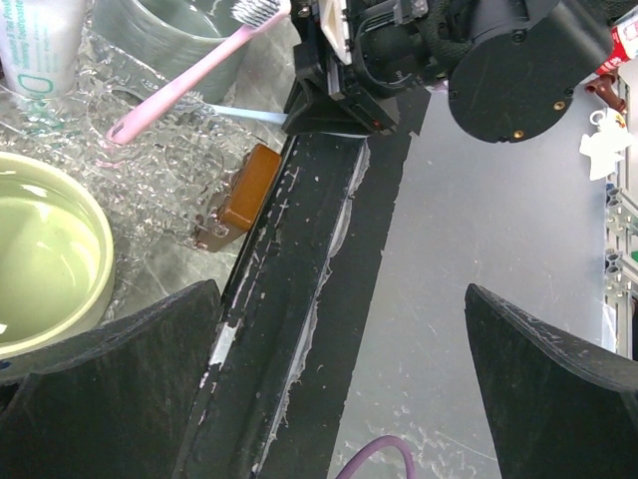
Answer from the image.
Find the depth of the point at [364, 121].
~31.1 centimetres.
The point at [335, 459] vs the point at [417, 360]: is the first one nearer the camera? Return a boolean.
True
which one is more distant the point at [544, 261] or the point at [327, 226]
The point at [544, 261].
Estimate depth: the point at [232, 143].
~36.2 centimetres.
